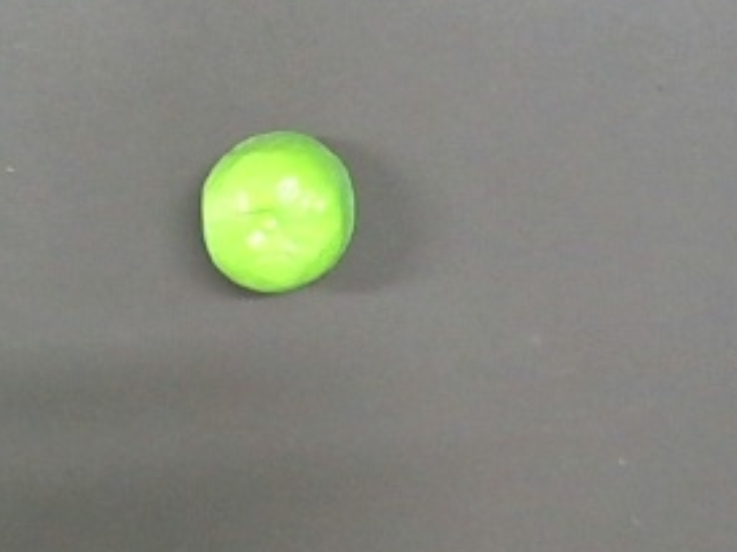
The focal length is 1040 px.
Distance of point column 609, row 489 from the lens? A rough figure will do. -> 58cm
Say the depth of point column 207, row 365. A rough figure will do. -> 57cm
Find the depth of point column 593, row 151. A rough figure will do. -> 54cm
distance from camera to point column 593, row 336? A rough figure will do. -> 56cm
